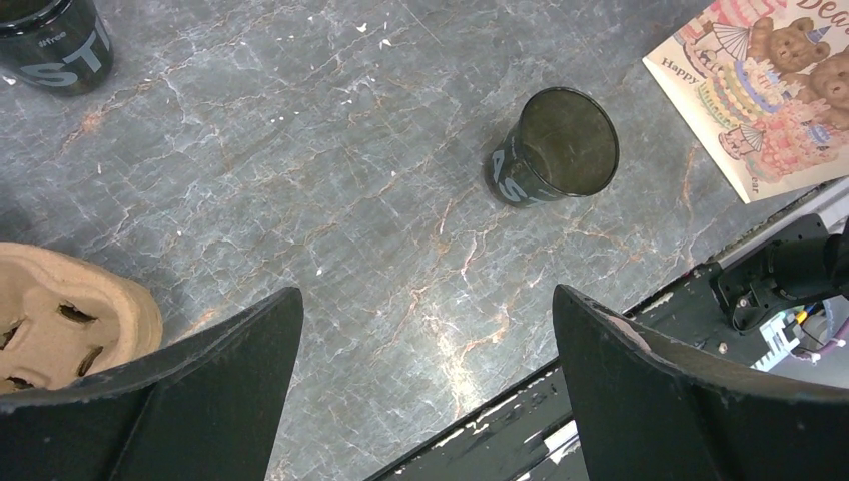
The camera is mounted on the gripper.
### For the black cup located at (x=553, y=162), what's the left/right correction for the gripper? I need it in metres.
right: 0.118 m

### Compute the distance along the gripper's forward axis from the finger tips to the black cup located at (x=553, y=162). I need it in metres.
~0.234 m

